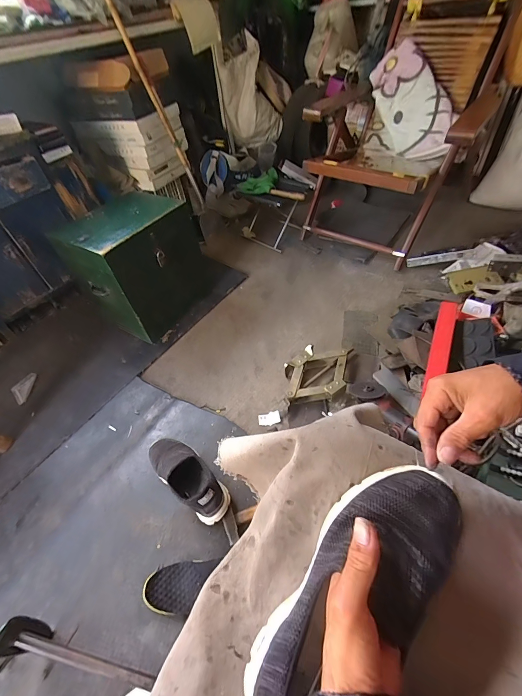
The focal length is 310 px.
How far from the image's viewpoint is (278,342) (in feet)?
3.453

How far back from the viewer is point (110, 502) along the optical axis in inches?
29.30

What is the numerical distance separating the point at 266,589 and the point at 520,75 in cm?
128.6

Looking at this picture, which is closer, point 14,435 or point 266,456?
point 266,456

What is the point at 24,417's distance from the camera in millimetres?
910

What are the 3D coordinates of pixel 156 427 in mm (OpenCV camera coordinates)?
(-294, 223, 869)

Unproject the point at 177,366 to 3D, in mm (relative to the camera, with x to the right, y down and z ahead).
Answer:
(-276, 62, 1017)

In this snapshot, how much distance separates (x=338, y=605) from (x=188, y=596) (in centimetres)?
51.9

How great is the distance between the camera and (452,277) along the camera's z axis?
968mm

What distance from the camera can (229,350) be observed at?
105.5cm

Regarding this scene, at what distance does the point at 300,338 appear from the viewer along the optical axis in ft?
3.413

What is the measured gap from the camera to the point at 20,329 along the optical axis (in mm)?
1122

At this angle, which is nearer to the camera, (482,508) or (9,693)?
(482,508)

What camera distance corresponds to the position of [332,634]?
220mm

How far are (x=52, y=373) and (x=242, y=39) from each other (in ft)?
4.249

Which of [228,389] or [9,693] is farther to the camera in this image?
[228,389]

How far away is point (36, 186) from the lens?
0.967 m

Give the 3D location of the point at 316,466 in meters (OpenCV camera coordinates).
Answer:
(0.065, 0.138, 0.358)

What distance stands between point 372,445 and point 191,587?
51.1 centimetres

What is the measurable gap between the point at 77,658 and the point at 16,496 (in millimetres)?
430

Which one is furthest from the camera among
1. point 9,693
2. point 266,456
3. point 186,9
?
point 186,9

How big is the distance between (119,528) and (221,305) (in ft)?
2.503

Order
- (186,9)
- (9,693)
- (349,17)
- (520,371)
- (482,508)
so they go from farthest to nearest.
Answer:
1. (186,9)
2. (349,17)
3. (9,693)
4. (482,508)
5. (520,371)
